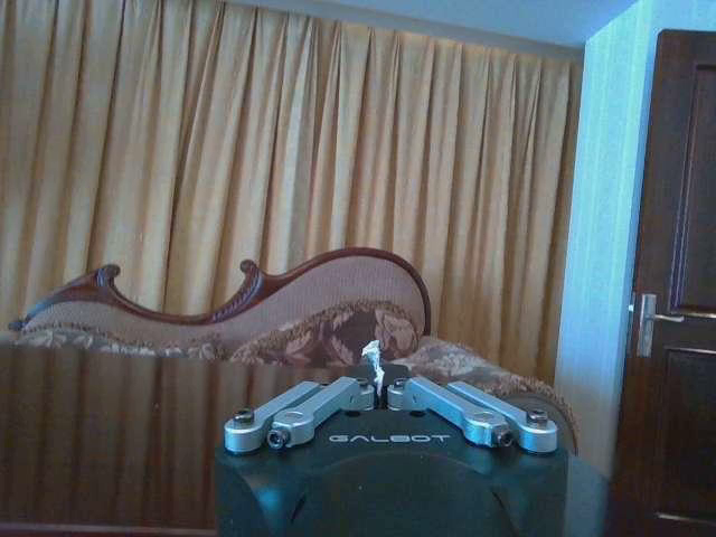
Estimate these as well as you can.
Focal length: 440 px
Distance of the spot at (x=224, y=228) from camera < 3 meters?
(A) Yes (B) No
(A) Yes
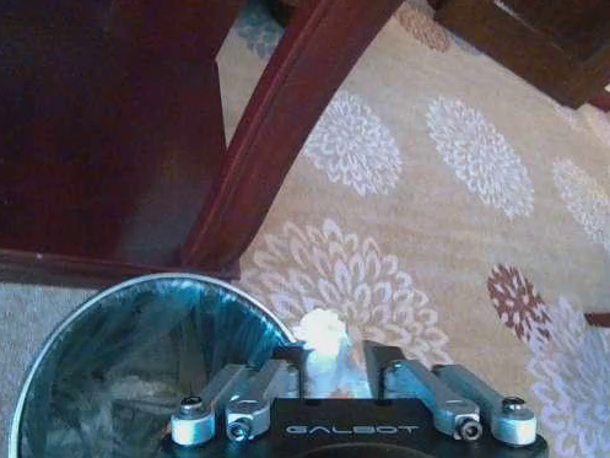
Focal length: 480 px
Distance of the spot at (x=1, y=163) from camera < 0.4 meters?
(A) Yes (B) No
(B) No
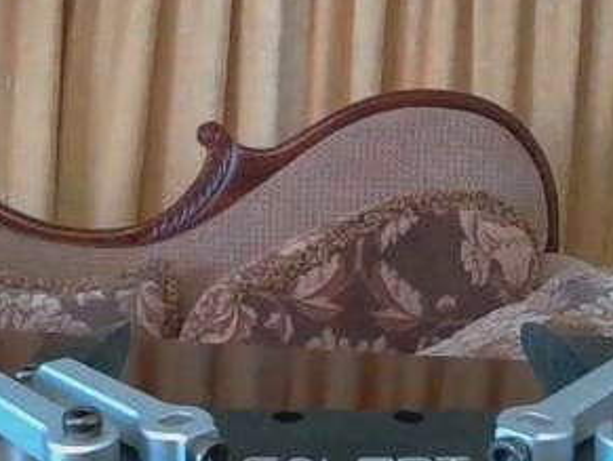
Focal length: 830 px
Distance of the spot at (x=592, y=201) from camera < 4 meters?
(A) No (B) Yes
(B) Yes
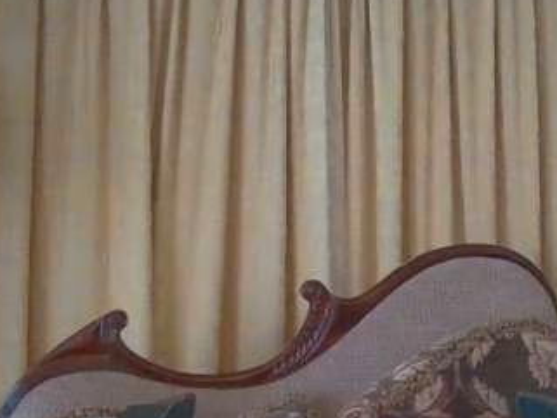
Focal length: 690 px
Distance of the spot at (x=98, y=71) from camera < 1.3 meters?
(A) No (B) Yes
(A) No
